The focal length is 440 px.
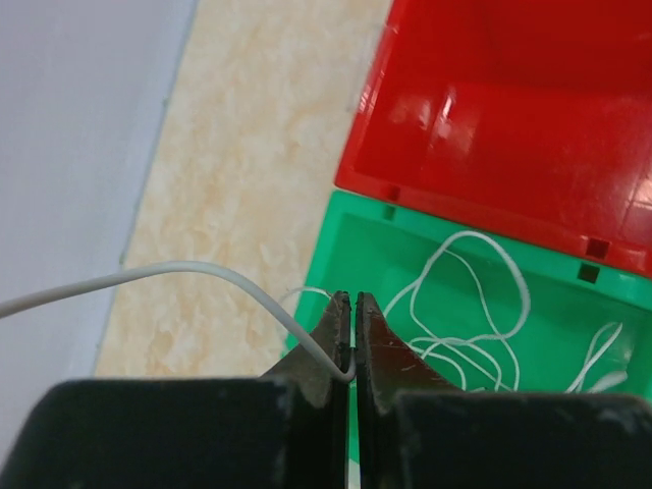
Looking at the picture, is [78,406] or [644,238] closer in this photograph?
[78,406]

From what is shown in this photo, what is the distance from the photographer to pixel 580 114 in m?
0.23

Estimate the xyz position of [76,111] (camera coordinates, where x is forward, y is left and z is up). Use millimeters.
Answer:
(396, 217, 116)

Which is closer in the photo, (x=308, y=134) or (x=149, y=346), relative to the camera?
(x=308, y=134)

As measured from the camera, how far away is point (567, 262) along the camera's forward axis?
0.17 metres

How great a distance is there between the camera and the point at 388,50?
8.53 inches

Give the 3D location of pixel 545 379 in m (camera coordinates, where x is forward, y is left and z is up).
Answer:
(0.230, -0.119, -0.073)

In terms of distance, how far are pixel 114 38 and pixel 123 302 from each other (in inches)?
9.52

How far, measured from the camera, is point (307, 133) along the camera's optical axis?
337 mm

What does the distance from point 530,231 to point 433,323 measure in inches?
4.30

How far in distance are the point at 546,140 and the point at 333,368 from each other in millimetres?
221

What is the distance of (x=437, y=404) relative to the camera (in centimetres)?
3.2

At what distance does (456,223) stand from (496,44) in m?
0.12

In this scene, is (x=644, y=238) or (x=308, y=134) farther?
(x=308, y=134)

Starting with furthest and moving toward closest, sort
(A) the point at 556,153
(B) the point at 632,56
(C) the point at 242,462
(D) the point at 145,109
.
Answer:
(D) the point at 145,109 > (A) the point at 556,153 > (B) the point at 632,56 > (C) the point at 242,462

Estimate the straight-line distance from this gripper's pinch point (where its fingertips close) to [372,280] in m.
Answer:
0.10

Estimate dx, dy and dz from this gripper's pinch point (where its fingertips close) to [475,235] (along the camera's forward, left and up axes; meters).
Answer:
(0.035, -0.054, 0.023)

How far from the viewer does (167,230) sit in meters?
0.41

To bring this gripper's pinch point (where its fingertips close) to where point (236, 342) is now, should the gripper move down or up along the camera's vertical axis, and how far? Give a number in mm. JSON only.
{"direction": "down", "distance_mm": 59}

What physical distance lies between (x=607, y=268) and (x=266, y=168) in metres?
0.26

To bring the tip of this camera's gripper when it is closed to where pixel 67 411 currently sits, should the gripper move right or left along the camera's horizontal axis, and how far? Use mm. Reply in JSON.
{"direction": "left", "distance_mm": 29}

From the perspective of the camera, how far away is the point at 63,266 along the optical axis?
0.43 metres

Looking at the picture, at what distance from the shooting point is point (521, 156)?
0.25 meters

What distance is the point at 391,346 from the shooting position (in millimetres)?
93

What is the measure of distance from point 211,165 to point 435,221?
0.25 m

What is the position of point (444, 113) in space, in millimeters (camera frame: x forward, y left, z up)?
(276, -76, 83)

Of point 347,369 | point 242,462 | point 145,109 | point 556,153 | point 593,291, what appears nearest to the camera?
point 242,462
